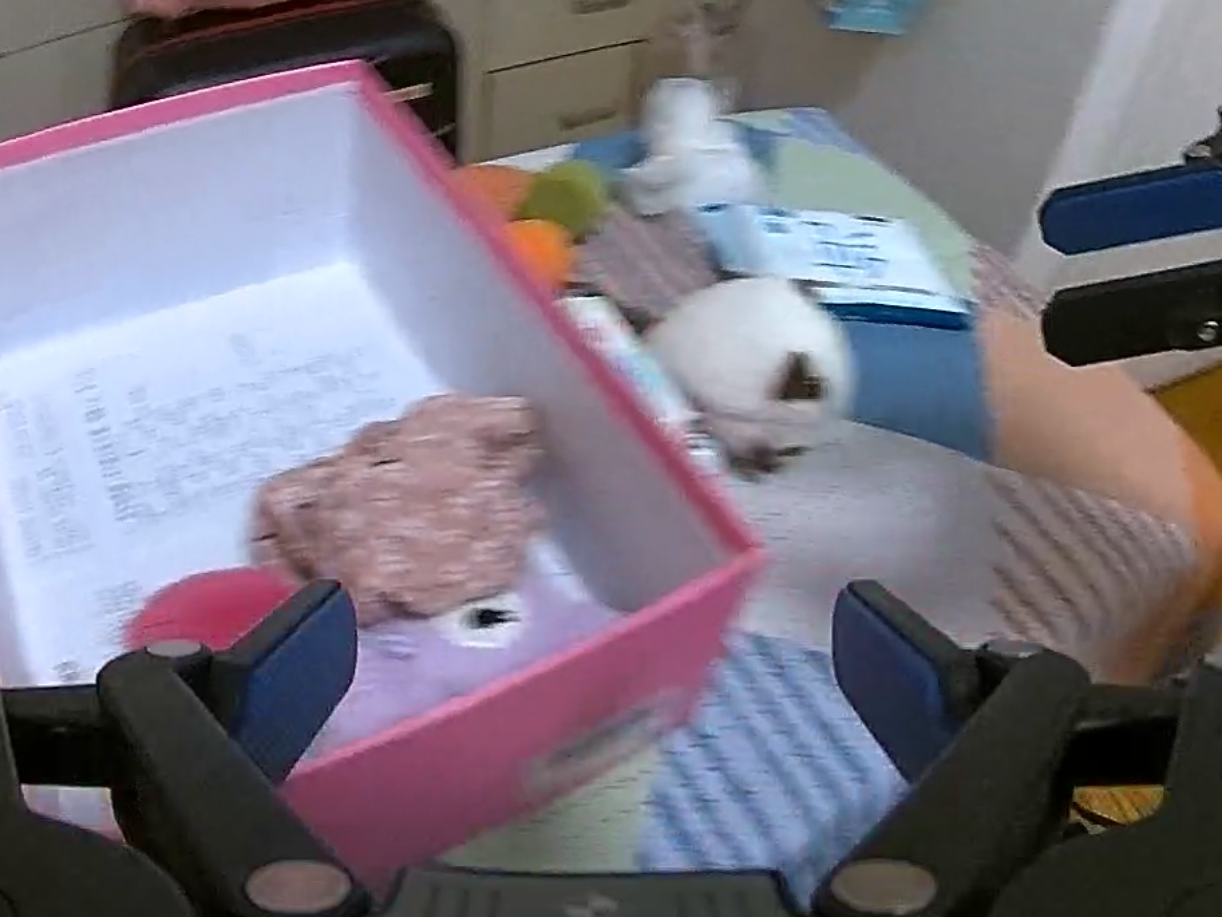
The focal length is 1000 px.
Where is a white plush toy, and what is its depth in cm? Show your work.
Position in the image: (755, 351)
Opposite edges: (707, 288), (821, 441)
Size in pixels = √((821 − 707)² + (441 − 288)²) = 191 px
True size ≈ 7.5 cm
Distance = focal length × true size / size in pixels = 1000 × 7.5 / 191 = 39.3 cm
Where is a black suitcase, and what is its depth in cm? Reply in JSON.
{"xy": [383, 24], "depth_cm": 94.4}
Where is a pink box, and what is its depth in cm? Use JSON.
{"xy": [145, 308], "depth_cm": 42.4}
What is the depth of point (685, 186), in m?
0.51
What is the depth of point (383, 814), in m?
0.22
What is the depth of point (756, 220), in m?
0.49
